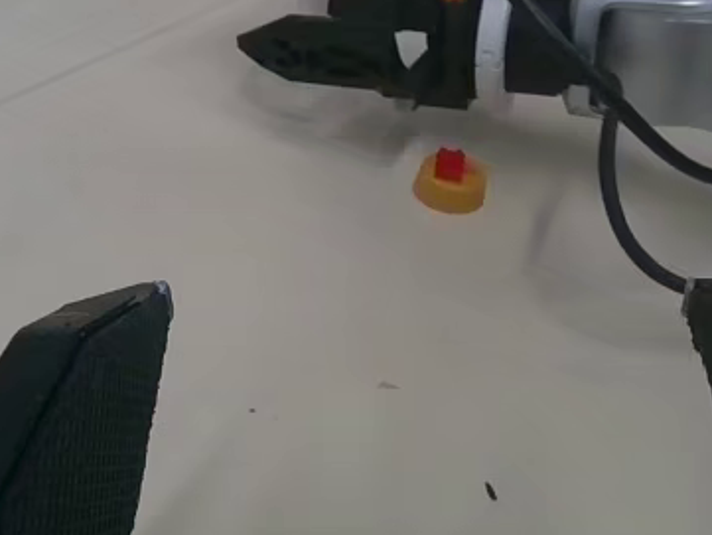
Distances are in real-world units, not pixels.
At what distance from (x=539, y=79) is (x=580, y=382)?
12.2 cm

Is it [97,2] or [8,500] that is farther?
[97,2]

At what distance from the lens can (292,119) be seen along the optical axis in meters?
0.37

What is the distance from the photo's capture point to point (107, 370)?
81mm

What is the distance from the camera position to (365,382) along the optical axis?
258 mm

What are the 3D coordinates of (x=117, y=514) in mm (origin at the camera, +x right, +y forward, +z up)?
(-25, 84, -26)

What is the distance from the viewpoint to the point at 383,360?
267 mm

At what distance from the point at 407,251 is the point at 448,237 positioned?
2.0cm

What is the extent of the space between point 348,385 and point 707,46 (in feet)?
0.59

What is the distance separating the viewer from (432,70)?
1.048 feet

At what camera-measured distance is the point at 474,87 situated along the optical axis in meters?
0.32

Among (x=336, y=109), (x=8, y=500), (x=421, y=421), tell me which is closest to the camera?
(x=8, y=500)

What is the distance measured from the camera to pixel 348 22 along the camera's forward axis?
321 mm

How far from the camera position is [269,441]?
0.24 meters

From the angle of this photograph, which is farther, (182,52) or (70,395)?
(182,52)

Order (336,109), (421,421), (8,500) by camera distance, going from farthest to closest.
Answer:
1. (336,109)
2. (421,421)
3. (8,500)

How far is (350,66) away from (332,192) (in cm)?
5.4

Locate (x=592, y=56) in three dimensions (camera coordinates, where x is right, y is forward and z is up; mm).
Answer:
(93, 301, 84)

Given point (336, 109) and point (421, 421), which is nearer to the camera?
point (421, 421)

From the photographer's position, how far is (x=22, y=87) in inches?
14.69

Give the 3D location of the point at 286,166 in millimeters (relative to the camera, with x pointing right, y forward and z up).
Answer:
(-30, 344, 45)

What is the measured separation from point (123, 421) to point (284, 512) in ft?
0.46

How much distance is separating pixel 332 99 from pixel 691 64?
175mm
